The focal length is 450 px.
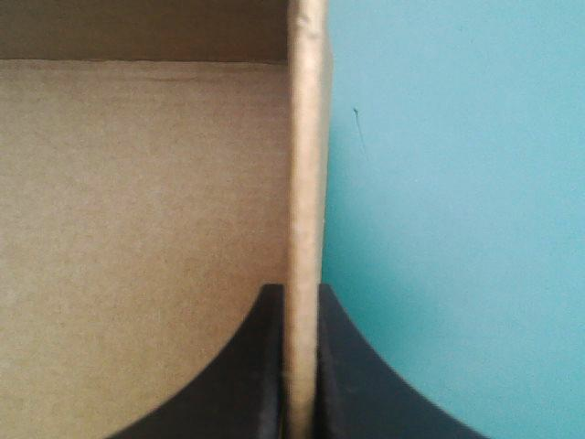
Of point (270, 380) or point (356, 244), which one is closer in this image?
point (270, 380)

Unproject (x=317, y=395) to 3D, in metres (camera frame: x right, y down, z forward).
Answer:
(0.005, 0.036, 0.084)

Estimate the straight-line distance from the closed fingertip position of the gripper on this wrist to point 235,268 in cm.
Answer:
5.8

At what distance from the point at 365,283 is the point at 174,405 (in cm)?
15.5

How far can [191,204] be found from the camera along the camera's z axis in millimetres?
175

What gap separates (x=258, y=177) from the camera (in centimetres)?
17.2

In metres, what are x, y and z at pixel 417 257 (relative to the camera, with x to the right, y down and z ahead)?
(0.058, 0.028, 0.211)

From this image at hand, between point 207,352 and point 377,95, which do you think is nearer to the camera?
point 207,352

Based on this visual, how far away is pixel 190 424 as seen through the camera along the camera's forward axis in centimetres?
6.1

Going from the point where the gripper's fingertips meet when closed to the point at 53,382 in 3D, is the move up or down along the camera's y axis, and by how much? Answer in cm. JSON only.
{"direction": "down", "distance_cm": 4.1}

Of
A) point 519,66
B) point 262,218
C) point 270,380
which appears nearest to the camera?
point 270,380

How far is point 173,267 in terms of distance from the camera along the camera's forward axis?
0.177 metres

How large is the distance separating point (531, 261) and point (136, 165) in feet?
0.576

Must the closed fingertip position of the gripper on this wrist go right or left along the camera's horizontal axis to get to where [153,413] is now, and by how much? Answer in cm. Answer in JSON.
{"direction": "left", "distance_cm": 2.1}

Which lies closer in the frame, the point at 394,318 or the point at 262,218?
the point at 262,218

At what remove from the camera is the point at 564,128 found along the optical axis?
0.206 metres

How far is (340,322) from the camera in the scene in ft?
0.319

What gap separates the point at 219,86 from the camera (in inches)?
6.75

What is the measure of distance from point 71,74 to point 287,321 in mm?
142

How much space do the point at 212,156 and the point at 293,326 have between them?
0.103 metres

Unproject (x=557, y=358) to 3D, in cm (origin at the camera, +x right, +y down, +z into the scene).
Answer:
(11.7, 7.1, 20.1)

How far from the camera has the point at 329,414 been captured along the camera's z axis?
0.218 ft

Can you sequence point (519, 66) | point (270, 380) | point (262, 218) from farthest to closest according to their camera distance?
1. point (519, 66)
2. point (262, 218)
3. point (270, 380)

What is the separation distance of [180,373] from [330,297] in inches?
3.91

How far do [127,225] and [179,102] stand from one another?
0.052 metres

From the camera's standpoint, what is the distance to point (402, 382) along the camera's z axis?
0.076m

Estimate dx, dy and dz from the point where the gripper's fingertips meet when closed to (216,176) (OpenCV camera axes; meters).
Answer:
(-0.030, -0.040, 0.052)
